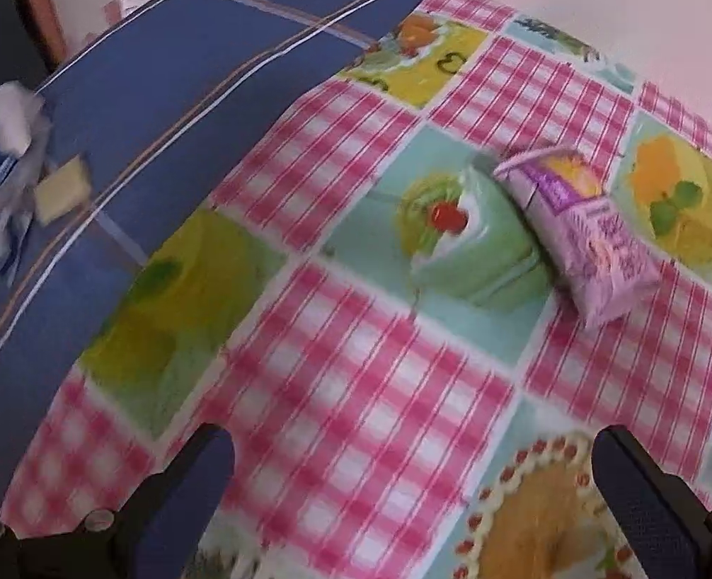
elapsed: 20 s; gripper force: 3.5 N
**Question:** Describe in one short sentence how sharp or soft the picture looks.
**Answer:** The picture is somewhat soft and blurry, with little fine detail.

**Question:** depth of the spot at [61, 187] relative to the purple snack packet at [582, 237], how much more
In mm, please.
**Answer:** about 38 millimeters

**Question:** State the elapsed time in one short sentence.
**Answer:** The elapsed time is 20 seconds.

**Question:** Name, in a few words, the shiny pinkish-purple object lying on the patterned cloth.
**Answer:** A wrapped snack packet

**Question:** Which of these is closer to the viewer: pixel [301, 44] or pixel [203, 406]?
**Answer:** pixel [203, 406]

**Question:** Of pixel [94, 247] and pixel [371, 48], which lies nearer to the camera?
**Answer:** pixel [94, 247]

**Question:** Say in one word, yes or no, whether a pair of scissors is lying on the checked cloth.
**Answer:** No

